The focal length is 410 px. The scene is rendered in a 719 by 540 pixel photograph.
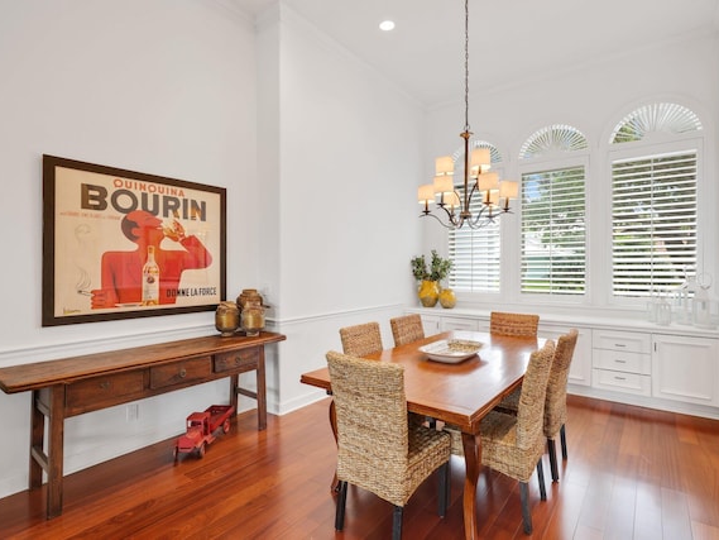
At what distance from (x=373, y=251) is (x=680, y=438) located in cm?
338

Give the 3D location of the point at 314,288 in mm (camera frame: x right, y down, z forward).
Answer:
(-460, 193, 4159)

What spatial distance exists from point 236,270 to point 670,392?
4210 millimetres

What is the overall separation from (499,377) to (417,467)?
27.9 inches

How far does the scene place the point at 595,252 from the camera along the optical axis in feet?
15.0

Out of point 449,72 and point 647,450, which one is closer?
point 647,450

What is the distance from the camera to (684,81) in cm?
409

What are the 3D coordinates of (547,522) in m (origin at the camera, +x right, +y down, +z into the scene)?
(1.02, 1.36, 2.18)

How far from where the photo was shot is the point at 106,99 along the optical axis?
116 inches

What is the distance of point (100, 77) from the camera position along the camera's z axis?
2.90 metres

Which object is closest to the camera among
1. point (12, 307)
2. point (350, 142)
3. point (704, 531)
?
point (704, 531)

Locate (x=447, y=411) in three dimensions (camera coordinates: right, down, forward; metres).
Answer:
(0.40, 0.63, 1.82)

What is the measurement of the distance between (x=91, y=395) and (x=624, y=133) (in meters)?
5.42

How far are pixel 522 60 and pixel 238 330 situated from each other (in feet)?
13.8

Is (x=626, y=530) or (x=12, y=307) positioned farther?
(x=12, y=307)

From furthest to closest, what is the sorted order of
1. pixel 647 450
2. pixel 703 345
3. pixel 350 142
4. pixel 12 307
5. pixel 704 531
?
pixel 350 142 > pixel 703 345 > pixel 647 450 > pixel 12 307 > pixel 704 531

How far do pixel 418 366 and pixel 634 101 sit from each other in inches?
156

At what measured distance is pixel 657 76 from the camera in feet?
13.9

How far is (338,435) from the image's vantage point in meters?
2.11

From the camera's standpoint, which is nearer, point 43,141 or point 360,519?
point 360,519

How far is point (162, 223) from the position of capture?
3267 mm

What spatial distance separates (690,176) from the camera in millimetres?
4064

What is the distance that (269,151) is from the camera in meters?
3.87
